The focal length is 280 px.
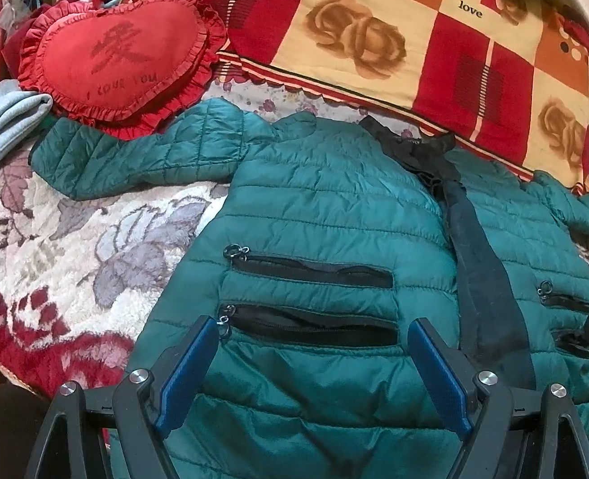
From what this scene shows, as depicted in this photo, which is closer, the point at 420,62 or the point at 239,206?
the point at 239,206

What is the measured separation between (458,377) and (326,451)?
0.084 m

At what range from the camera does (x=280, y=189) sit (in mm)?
253

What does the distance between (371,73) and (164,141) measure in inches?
14.53

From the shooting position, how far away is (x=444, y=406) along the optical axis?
66 mm

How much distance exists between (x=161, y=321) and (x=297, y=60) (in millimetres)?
481

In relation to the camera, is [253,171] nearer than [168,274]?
No

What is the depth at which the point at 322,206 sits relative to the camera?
236 mm

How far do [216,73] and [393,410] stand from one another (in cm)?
57.6

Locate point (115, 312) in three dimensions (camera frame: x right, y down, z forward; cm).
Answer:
(-14.6, 5.6, 18.5)

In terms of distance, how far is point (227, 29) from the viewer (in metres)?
0.432

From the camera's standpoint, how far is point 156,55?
0.383 m

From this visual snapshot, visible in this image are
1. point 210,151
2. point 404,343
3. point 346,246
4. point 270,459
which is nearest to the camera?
point 270,459

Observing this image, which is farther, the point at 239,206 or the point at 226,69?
the point at 226,69

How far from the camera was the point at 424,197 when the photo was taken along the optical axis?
0.253 m

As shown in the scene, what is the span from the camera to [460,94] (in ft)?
1.354

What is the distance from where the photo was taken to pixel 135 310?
184 millimetres

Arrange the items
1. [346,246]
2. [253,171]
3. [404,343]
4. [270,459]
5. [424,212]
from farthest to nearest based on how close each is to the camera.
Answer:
[253,171] → [424,212] → [346,246] → [404,343] → [270,459]

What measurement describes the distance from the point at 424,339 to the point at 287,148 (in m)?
0.269

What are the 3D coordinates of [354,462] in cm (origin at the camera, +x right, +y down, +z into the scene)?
(2.8, 11.0, 10.2)

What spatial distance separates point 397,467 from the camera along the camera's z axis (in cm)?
9.6

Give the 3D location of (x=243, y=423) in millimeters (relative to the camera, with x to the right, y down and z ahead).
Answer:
(-28, 95, 120)

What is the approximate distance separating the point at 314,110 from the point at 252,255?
368 millimetres
